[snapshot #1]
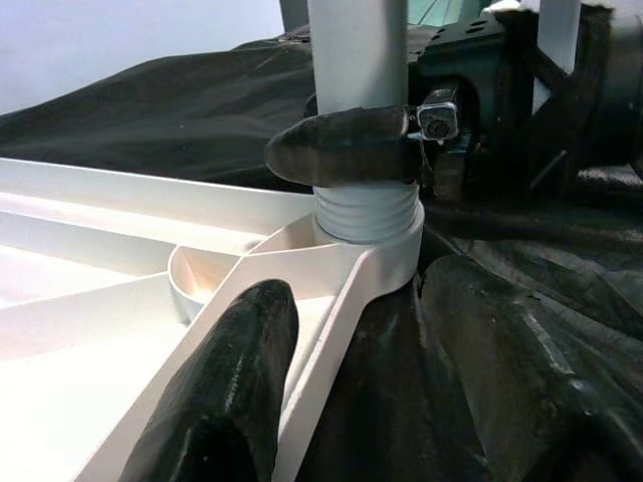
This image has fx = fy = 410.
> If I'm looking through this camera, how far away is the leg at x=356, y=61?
14.1 centimetres
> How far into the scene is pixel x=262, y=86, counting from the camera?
41.3 centimetres
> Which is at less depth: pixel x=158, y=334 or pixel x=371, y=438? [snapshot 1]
Pixel x=371, y=438
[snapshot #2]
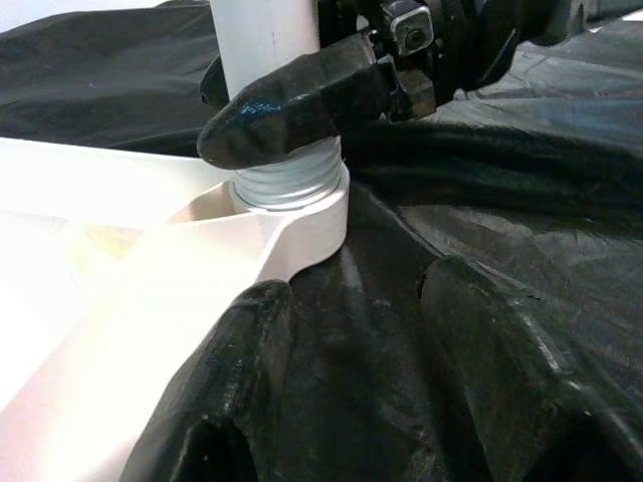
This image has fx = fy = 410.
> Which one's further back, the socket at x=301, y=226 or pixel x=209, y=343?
The socket at x=301, y=226
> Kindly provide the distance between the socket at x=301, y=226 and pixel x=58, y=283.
10.2 centimetres
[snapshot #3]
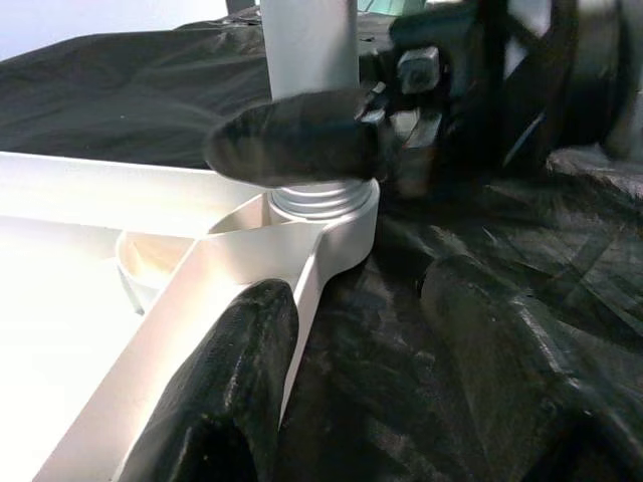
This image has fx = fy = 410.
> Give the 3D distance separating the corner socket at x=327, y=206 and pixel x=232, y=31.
40.6 centimetres
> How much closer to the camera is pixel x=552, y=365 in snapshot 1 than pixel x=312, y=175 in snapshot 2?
9.9 centimetres
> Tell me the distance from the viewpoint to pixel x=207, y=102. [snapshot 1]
39.4 centimetres
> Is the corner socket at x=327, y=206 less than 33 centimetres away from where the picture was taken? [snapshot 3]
Yes
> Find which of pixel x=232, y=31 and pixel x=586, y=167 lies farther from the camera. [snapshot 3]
Pixel x=232, y=31
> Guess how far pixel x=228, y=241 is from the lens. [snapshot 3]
19.1 centimetres
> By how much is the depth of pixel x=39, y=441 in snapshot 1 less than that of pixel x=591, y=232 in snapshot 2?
4.5 centimetres
